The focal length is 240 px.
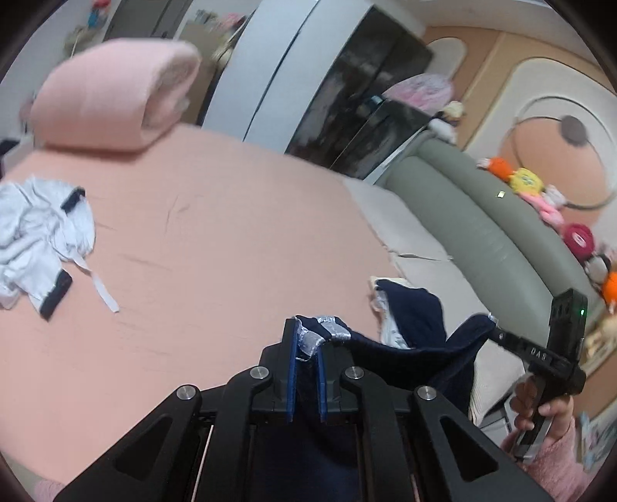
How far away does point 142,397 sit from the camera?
0.24 meters

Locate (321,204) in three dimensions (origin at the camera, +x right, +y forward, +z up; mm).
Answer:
(71, 986, 247)

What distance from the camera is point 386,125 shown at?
2.01 m

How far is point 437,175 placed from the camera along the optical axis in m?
1.35

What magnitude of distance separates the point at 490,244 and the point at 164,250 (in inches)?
52.69

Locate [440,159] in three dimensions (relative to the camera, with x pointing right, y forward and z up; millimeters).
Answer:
(928, 1329, 708)

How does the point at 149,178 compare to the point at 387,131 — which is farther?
the point at 387,131

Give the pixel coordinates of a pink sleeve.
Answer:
(551, 460)

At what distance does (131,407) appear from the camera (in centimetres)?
22.1

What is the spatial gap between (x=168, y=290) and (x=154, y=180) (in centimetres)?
42.5

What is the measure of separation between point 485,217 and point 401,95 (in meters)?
1.50

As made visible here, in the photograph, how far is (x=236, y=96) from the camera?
5.046ft

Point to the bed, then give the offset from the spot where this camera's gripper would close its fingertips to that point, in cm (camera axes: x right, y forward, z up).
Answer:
[231, 239], offset (-18.2, 44.5, 9.2)

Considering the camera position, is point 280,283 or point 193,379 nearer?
point 193,379

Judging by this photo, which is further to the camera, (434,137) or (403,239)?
(434,137)

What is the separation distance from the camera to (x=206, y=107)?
158.3 cm

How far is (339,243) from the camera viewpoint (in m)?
0.81

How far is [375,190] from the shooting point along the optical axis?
1.38 m

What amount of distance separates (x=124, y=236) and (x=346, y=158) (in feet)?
7.22
